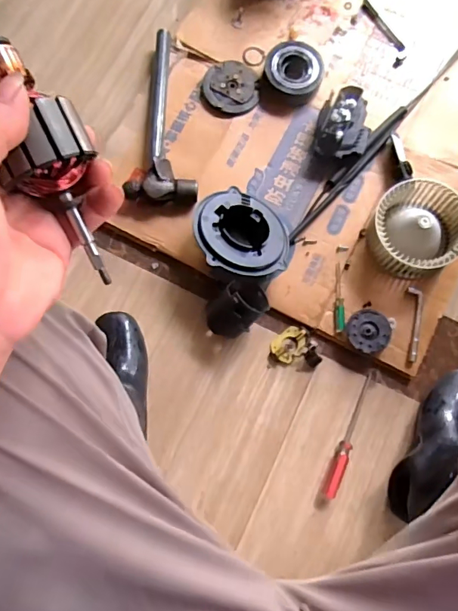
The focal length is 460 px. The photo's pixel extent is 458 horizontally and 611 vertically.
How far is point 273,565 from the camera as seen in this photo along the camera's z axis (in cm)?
67.8

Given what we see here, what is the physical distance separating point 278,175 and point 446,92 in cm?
34.5

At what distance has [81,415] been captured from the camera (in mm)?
290

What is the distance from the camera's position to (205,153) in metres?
0.806

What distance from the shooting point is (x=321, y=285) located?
755 millimetres

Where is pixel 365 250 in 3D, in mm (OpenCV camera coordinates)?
(228, -91, 773)

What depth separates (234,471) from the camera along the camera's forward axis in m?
0.706

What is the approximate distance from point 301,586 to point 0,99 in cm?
37.6

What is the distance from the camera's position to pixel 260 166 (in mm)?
809

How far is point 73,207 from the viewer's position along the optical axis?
24.9 centimetres

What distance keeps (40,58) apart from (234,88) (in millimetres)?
374

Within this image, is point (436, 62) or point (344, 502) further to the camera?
point (436, 62)

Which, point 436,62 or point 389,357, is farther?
point 436,62

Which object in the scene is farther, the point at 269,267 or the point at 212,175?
the point at 212,175

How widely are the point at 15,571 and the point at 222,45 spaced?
0.878 meters

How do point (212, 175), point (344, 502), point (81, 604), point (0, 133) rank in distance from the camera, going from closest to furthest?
point (0, 133) → point (81, 604) → point (344, 502) → point (212, 175)

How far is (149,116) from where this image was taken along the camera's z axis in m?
0.808

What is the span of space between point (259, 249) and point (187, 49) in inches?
16.99

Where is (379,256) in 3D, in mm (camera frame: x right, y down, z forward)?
(246, -79, 756)

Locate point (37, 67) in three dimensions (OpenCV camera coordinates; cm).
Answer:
(-36.0, -44.8, 86.9)

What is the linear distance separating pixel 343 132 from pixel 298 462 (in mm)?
535

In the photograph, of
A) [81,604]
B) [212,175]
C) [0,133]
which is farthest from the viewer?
[212,175]

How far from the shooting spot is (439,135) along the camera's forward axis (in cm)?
83.2
